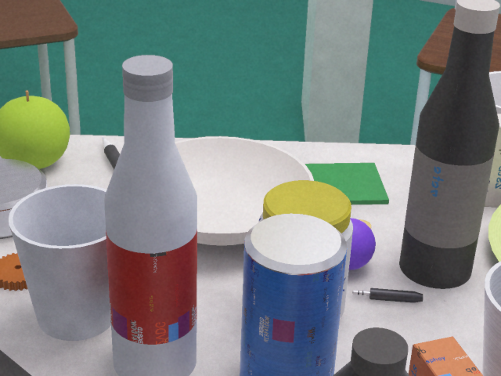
Q: Would you say the bottle at (453, 157) or the tile at (352, 181) is farther from the camera? Answer in JSON.
A: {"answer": "tile"}
Q: Would you say the surface at (373, 21) or the can at (291, 297) is farther from the camera? Answer in JSON.
A: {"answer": "surface at (373, 21)"}
Q: Would you say the surface at (240, 130) or the cup at (65, 270) is farther from the camera? Answer in JSON.
A: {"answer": "surface at (240, 130)"}
Q: Would you say the surface at (207, 44) or the surface at (409, 248) is farther from the camera? Answer in JSON.
A: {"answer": "surface at (207, 44)"}
Q: Would you say the surface at (375, 30) or the surface at (497, 157) is farther from the camera? Answer in JSON.
A: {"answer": "surface at (375, 30)"}
Q: Estimate how far from the lens the surface at (457, 370) is. Answer in centimetres. Answer in JSON.
A: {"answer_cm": 58.4}
